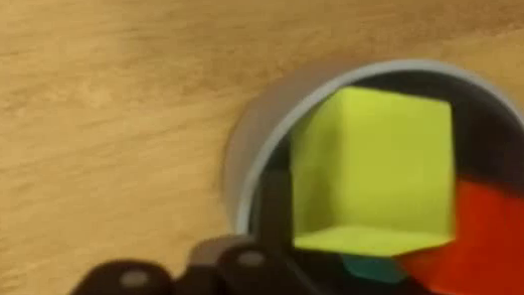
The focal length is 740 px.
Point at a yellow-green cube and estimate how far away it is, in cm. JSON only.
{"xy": [383, 172], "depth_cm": 17.0}
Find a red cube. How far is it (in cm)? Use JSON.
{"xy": [490, 246], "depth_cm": 17.8}
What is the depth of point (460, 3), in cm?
24.6
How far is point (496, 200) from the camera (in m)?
0.176
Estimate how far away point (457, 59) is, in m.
0.250
